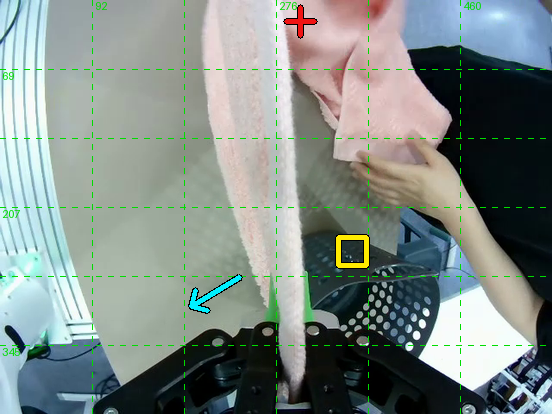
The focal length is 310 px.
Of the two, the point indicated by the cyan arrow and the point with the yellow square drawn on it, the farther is the point indicated by the cyan arrow.
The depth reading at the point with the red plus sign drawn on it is 14.8 in.
